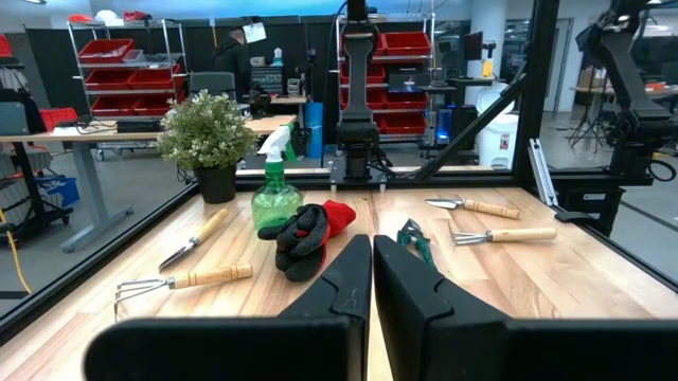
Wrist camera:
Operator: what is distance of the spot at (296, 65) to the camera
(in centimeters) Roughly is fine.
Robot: 470
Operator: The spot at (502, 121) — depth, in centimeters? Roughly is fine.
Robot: 372
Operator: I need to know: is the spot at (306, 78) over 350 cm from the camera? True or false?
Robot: True
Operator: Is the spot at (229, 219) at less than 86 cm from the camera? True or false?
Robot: True
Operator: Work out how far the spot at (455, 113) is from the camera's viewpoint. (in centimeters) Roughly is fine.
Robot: 365
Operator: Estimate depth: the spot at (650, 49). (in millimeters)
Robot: 4636
